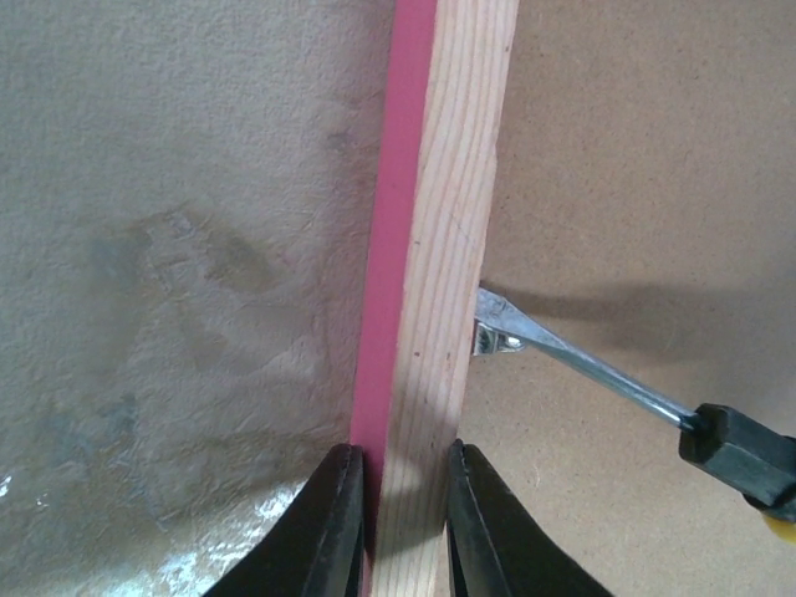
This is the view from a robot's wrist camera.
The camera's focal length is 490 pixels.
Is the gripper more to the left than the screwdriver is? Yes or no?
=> Yes
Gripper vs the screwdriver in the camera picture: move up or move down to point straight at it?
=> Up, toward the screwdriver.
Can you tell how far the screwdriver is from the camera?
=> Close to 7.8 centimeters.
